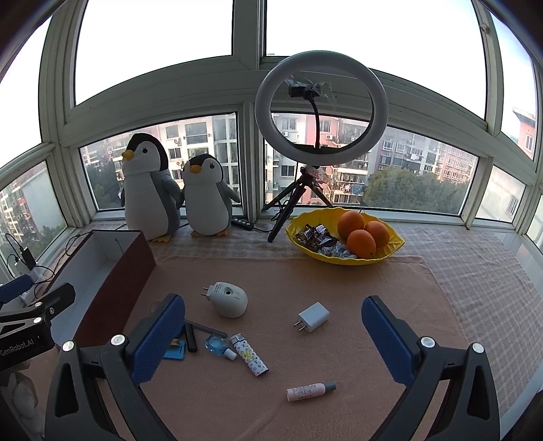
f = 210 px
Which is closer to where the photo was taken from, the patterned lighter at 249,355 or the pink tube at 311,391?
The pink tube is nearer.
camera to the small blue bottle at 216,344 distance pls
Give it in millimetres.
Its depth is about 286 mm.
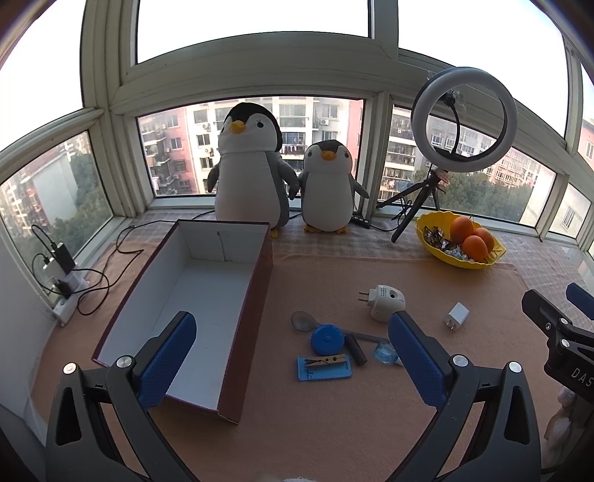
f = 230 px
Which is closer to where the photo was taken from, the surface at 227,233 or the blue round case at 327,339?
The blue round case at 327,339 is nearer.
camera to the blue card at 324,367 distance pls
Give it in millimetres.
Its depth is about 284 mm.
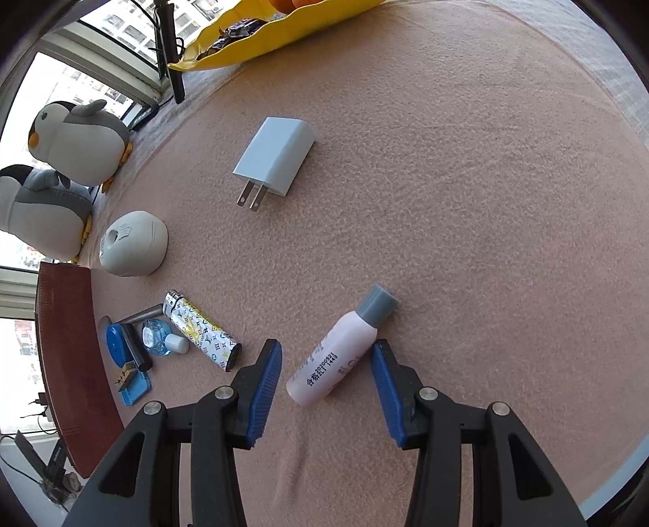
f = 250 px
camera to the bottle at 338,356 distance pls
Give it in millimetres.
Its depth is about 108 mm.
